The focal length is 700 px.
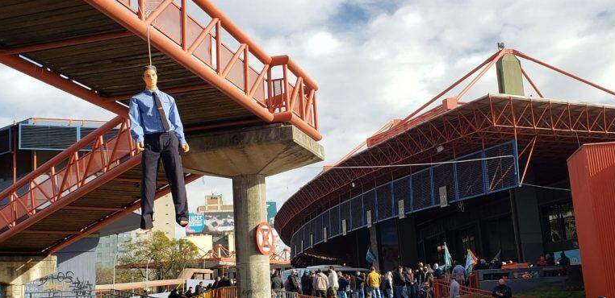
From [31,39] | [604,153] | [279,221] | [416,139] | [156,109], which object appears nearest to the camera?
[156,109]

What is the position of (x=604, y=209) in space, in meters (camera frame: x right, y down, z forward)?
(10.34, 2.12, 24.28)

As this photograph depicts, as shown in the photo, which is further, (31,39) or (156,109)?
(31,39)

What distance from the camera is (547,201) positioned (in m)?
40.9

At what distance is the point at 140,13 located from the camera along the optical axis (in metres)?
11.5

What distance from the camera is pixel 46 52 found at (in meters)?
13.0

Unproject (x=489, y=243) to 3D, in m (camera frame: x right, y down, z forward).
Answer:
(11.44, 5.96, 43.90)

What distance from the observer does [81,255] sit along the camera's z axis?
3784cm

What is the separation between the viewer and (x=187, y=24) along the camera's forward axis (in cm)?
1313

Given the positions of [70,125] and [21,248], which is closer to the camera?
[21,248]

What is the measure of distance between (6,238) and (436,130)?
806 inches

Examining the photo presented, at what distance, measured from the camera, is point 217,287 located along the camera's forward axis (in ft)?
80.4

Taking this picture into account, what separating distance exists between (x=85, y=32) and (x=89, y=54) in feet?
3.66

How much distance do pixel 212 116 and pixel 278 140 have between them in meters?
1.77

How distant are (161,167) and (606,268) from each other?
1515 centimetres

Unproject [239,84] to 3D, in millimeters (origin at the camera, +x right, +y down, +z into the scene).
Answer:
(-1507, -1435, 15431)

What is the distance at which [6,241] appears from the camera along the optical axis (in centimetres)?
2669

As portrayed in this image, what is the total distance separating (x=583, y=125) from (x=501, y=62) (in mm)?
5319

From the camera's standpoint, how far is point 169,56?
12485mm

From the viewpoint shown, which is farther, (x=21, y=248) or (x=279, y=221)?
(x=279, y=221)

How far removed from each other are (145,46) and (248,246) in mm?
8196

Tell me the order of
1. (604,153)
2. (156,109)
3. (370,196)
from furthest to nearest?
1. (370,196)
2. (604,153)
3. (156,109)

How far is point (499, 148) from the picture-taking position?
108 feet
